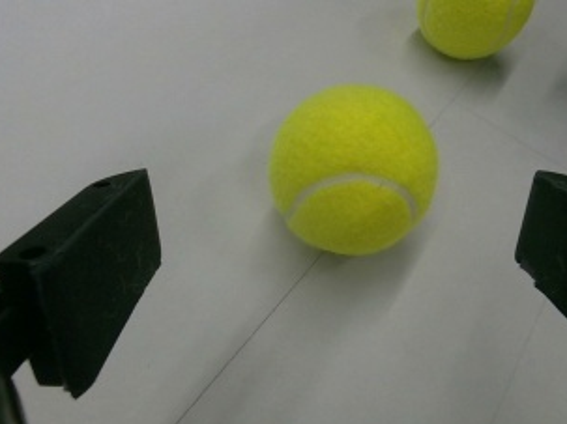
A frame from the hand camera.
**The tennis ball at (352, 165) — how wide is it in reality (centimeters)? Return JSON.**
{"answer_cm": 5.9}

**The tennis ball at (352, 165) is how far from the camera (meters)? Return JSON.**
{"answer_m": 0.132}

